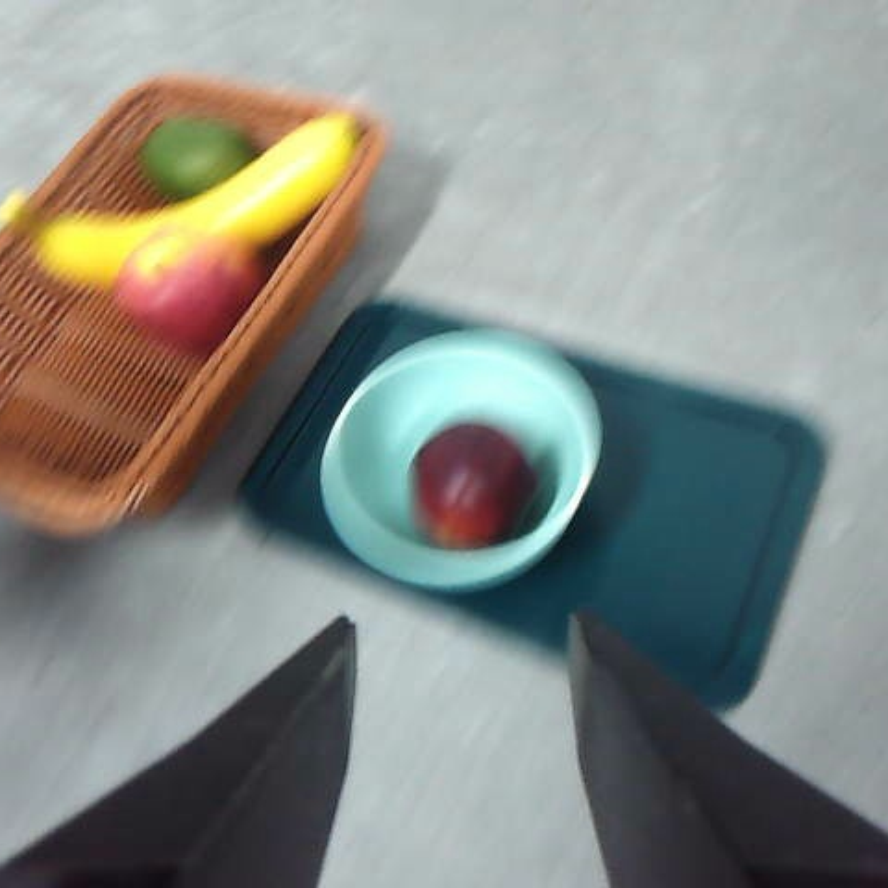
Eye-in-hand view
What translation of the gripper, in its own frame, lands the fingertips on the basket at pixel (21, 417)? Go 253 millimeters left, 90 millimeters down and 353 millimeters forward.
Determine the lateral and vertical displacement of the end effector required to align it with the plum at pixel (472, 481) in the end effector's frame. To center the plum at pixel (472, 481) on the tool axis, the gripper moves 6 millimeters right and 76 millimeters down.
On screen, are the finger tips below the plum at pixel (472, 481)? Yes.
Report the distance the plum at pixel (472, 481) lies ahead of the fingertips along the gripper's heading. Something like 228 millimeters.
